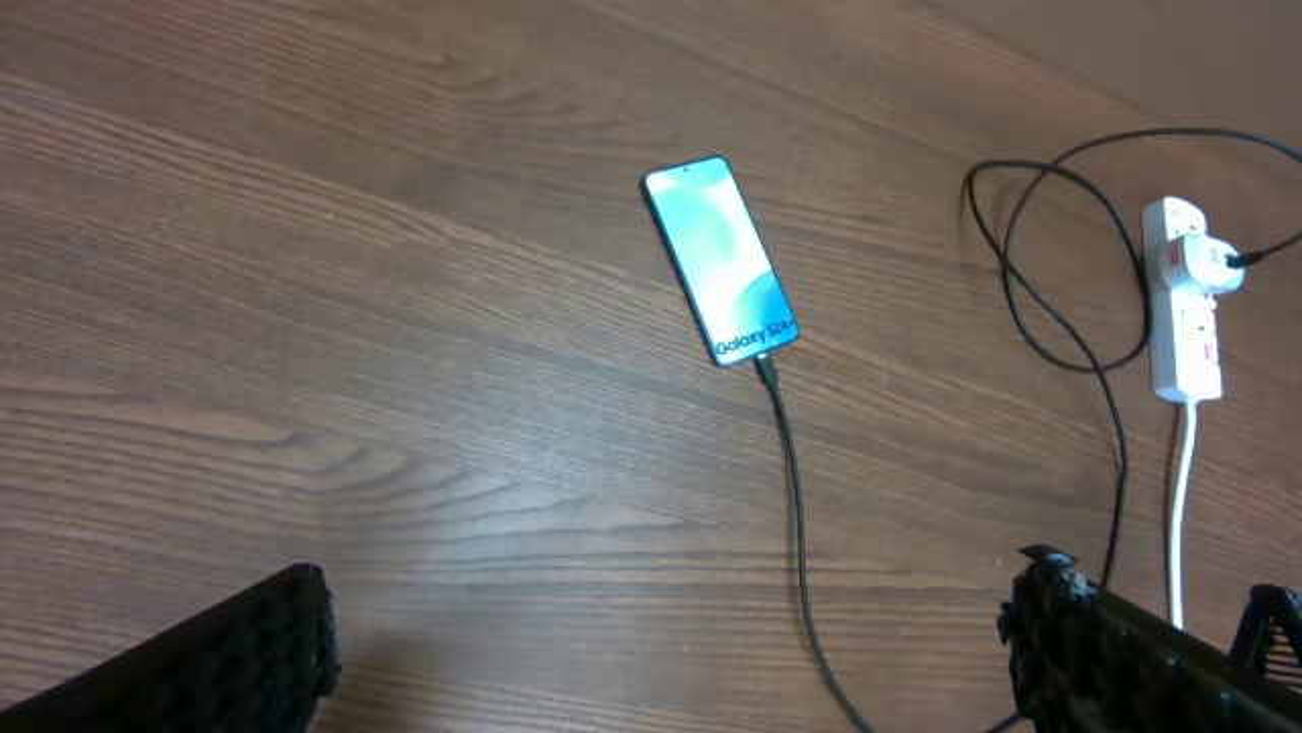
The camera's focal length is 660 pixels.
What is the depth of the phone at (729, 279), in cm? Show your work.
Actual span ≈ 15.5 cm
Endpoints: (681, 164), (760, 352)
Span in pixels = √((760 − 681)² + (352 − 164)²) = 204 px
Distance from the camera = focal length × actual span / span in pixels = 660 × 15.5 / 204 = 50.1 cm
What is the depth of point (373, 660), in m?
0.381
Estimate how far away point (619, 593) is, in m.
0.432
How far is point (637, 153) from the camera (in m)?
0.505
